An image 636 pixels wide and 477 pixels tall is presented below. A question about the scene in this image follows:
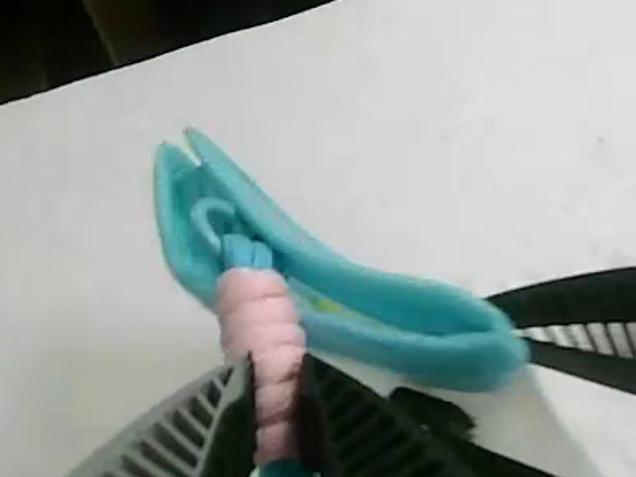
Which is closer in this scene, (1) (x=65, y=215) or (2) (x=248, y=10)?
(1) (x=65, y=215)

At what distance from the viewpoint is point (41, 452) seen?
35.1 cm

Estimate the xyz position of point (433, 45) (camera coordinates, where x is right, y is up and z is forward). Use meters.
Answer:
(0.074, 0.123, 0.463)

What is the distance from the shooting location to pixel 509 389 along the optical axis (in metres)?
0.333

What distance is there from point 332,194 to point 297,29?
0.475 ft

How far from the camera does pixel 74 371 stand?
1.222 feet

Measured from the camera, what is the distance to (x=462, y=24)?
0.469m

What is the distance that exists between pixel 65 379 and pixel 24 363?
0.027 metres

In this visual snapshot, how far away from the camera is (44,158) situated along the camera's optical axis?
460 mm

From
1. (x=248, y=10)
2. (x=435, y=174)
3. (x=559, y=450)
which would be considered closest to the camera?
(x=559, y=450)

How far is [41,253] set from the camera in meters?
0.418

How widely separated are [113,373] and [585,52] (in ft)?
1.078

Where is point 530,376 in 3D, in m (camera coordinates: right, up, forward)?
(0.097, -0.063, 0.335)

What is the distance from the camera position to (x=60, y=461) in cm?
34.7

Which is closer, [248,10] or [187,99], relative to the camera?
[187,99]

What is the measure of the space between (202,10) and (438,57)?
1067 mm

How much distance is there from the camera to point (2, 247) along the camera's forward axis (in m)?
0.425

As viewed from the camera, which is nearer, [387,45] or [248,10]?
[387,45]

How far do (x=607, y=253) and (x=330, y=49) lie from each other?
219 mm

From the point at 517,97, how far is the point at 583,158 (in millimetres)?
57

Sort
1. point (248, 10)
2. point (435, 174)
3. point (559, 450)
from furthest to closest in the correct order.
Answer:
1. point (248, 10)
2. point (435, 174)
3. point (559, 450)

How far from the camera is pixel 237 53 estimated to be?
0.486 m

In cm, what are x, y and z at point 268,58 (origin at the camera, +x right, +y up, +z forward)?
(-3.3, 11.9, 48.0)
